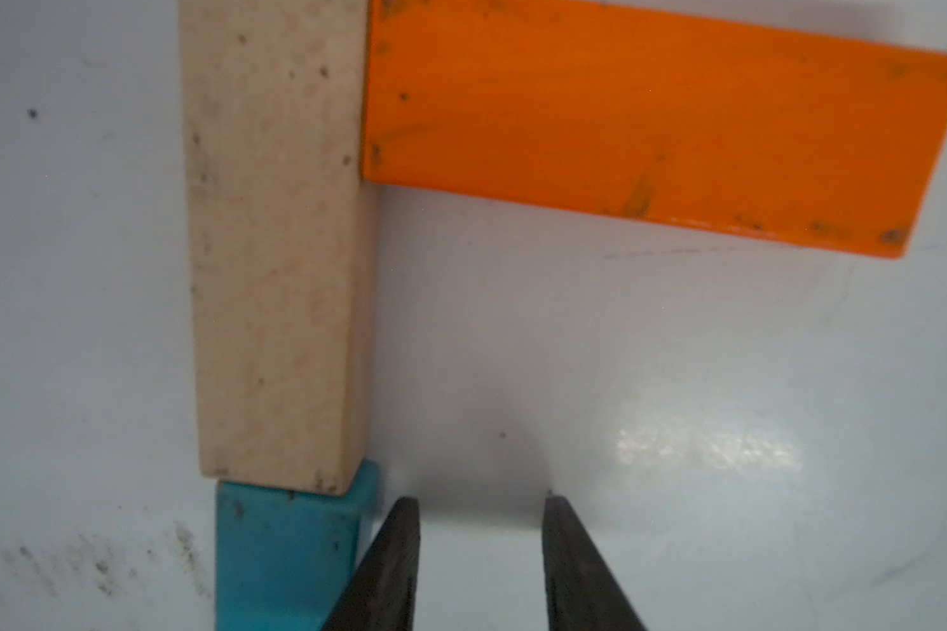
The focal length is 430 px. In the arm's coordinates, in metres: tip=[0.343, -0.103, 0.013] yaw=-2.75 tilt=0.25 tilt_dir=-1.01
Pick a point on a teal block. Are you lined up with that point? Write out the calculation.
Teal block: at (280, 576)
Spot straight below the gripper: (483, 512)
Offset right in the picture ~ -0.041 m
Offset up in the picture ~ -0.005 m
Picture right, in the arm's axes = (cos(yaw), sin(yaw)) = (cos(-2.75), sin(-2.75)) = (-0.924, -0.382)
Picture up, in the arm's axes = (-sin(yaw), cos(yaw)) = (0.382, -0.924)
Move = offset right * picture right + offset up * picture up = -0.041 * (-0.924, -0.382) + (-0.005) * (0.382, -0.924) = (0.036, 0.020) m
Target = tip + move = (0.343, -0.103) + (0.036, 0.020) = (0.379, -0.083) m
Distance to move = sqrt(0.036**2 + 0.020**2) = 0.041 m
Lined up (within 0.02 m)? 0.041 >= 0.02, so no
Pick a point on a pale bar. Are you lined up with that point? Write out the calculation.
Pale bar: at (274, 208)
Spot straight below the gripper: (483, 512)
Offset right in the picture ~ -0.033 m
Offset up in the picture ~ 0.066 m
Picture right, in the arm's axes = (cos(yaw), sin(yaw)) = (cos(-2.75), sin(-2.75)) = (-0.924, -0.382)
Picture up, in the arm's axes = (-sin(yaw), cos(yaw)) = (0.382, -0.924)
Move = offset right * picture right + offset up * picture up = -0.033 * (-0.924, -0.382) + 0.066 * (0.382, -0.924) = (0.056, -0.048) m
Target = tip + move = (0.343, -0.103) + (0.056, -0.048) = (0.399, -0.151) m
Distance to move = sqrt(0.056**2 + (-0.048)**2) = 0.074 m
Lined up (within 0.02 m)? 0.074 >= 0.02, so no
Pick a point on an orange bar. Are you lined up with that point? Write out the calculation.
Orange bar: at (657, 115)
Spot straight below the gripper: (483, 512)
Offset right in the picture ~ 0.027 m
Offset up in the picture ~ 0.080 m
Picture right, in the arm's axes = (cos(yaw), sin(yaw)) = (cos(-2.75), sin(-2.75)) = (-0.924, -0.382)
Picture up, in the arm's axes = (-sin(yaw), cos(yaw)) = (0.382, -0.924)
Move = offset right * picture right + offset up * picture up = 0.027 * (-0.924, -0.382) + 0.080 * (0.382, -0.924) = (0.006, -0.084) m
Target = tip + move = (0.343, -0.103) + (0.006, -0.084) = (0.349, -0.187) m
Distance to move = sqrt(0.006**2 + (-0.084)**2) = 0.084 m
Lined up (within 0.02 m)? 0.084 >= 0.02, so no
